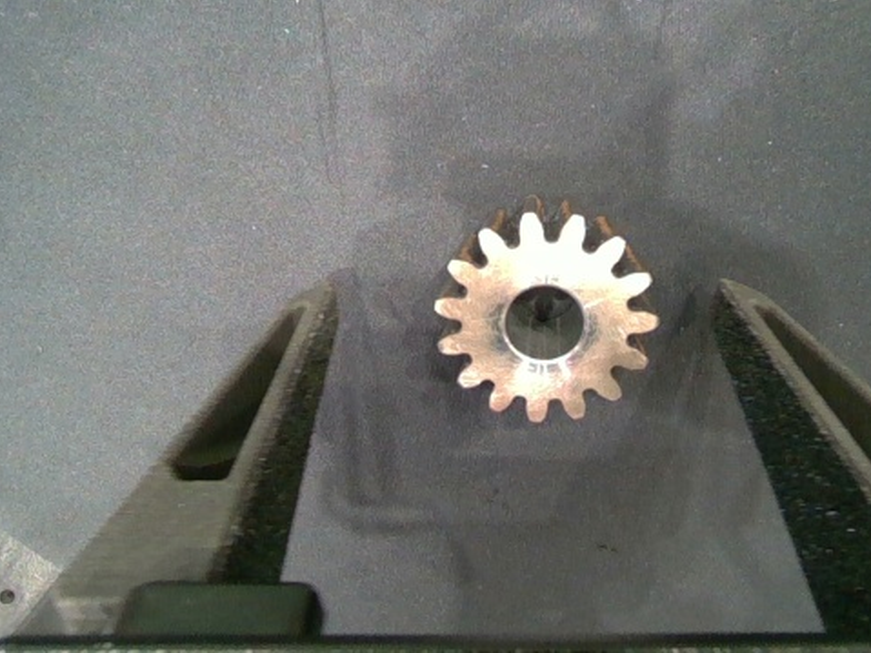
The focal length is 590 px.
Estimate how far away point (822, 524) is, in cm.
8.2
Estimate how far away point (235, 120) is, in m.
0.129
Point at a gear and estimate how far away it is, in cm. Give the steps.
Pixel: (557, 264)
Edge pixels: (537, 214), (554, 399)
Size in pixels = √((554 − 537)² + (399 − 214)²) = 186 px
Actual size ≈ 3.7 cm
Distance = focal length × actual size / size in pixels = 590 × 3.7 / 186 = 11.7 cm
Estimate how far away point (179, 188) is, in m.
0.136
